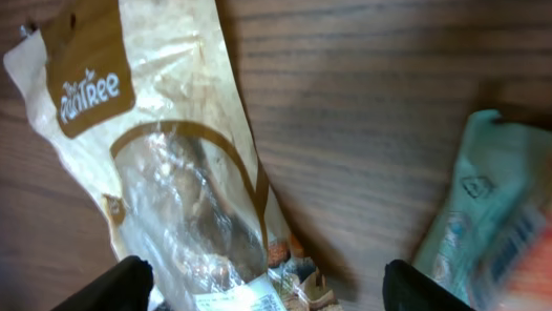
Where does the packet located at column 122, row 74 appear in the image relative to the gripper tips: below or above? above
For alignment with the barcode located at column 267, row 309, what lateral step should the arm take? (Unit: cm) 0.4 left
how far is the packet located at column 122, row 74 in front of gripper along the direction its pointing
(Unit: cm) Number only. 8.5
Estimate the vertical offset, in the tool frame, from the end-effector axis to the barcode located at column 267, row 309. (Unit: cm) 7.6 down
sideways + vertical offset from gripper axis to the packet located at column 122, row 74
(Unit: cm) 7.1 left, then 3.8 up
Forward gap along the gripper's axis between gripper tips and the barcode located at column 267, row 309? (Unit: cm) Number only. 5.4
